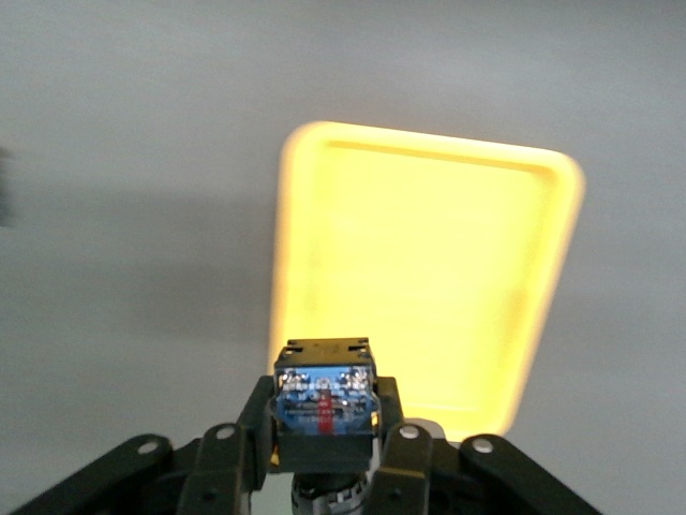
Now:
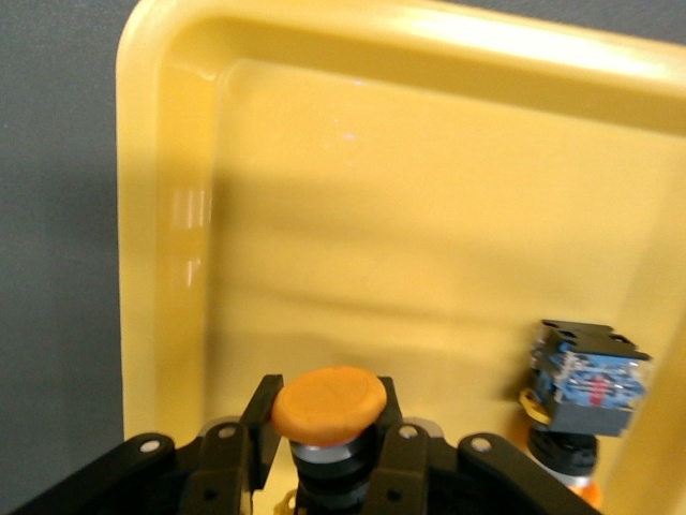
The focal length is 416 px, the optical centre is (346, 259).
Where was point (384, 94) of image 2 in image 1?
[388, 159]
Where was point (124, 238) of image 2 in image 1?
[290, 223]
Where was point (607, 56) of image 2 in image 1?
[469, 147]
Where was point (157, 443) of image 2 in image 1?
on the gripper
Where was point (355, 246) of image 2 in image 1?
[377, 222]
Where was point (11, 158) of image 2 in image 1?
[227, 192]
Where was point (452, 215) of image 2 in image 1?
[418, 207]
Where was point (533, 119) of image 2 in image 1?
[449, 166]
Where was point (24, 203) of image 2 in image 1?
[230, 211]
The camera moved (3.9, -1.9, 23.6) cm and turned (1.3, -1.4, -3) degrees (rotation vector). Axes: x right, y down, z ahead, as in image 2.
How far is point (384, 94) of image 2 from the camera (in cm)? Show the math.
Match in image 1: (388, 159)
Lens distortion: small
Without the rotation = (388, 159) rotated by (-1.3, 1.4, 3) degrees = (403, 171)
Parallax in y = 171 − 94 = 77 px
Pixels from centre = 171 − 259 = -88 px
Depth = (focal length × move down − pixels from centre × move ahead) / parallax = (416 × (-1.9) − (-88) × 23.6) / 77 = (-790.4 − (-2076.8)) / 77 = 1286.4 / 77 = 16.7 cm
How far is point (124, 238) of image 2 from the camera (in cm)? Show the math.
Match in image 1: (290, 223)
Lens distortion: small
Without the rotation = (290, 223) rotated by (-1.3, 1.4, 3) degrees = (302, 230)
Parallax in x = 302 − 124 = 178 px
Pixels from centre = 302 − 346 = -44 px
Depth = (focal length × move right − pixels from centre × move ahead) / parallax = (416 × 3.9 − (-44) × 23.6) / 178 = (1622.4 − (-1038.4)) / 178 = 2660.8 / 178 = 14.9 cm
